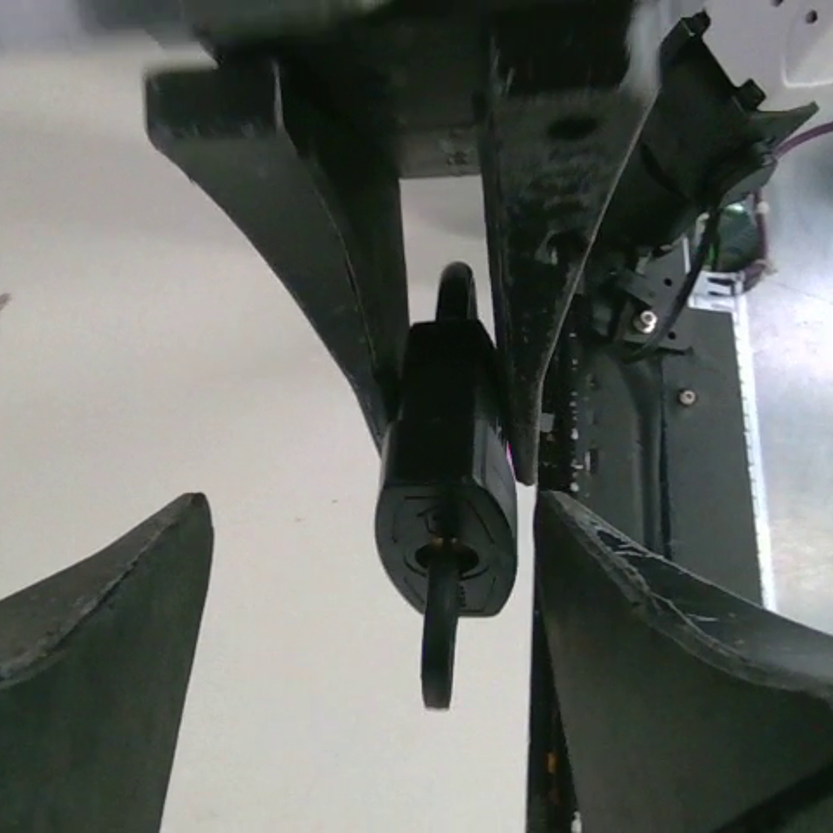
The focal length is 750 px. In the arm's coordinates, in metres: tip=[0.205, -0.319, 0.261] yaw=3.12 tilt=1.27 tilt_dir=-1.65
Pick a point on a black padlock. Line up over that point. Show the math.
Black padlock: pixel (448, 490)
Where the gripper would land: (373, 506)
Gap right in the image ≈ 0.013 m
Gap up in the image ≈ 0.001 m
Image right, in the arm's axes = (cos(yaw), sin(yaw)) = (cos(3.12), sin(3.12)) = (-1.000, 0.022)
Image up, in the arm's axes = (-sin(yaw), cos(yaw)) = (-0.022, -1.000)
Move = gap right × image right + gap up × image up = 0.013 × (-1.000, 0.022) + 0.001 × (-0.022, -1.000) = (-0.013, -0.001) m
Goal = tip + move = (0.205, -0.319) + (-0.013, -0.001) = (0.192, -0.320) m
Distance to move = √((-0.013)² + (-0.001)²) = 0.013 m
Already lined up (within 0.02 m)? 0.013 < 0.02, so yes
